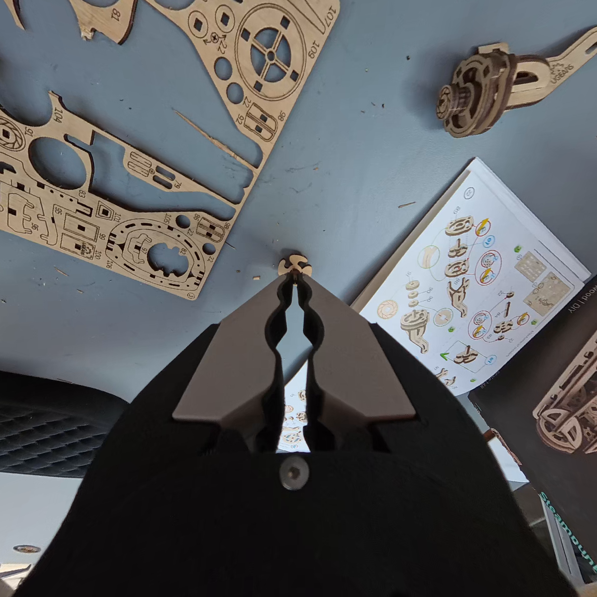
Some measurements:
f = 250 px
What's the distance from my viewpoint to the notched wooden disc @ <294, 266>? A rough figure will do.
That's 16cm.
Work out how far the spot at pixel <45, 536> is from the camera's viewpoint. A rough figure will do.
It's about 36cm away.
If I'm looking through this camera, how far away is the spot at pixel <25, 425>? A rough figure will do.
It's roughly 20cm from the lens.
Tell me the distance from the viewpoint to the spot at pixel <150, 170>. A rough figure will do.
That's 12cm.
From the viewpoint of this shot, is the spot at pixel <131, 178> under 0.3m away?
Yes
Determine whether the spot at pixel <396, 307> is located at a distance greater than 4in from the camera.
Yes
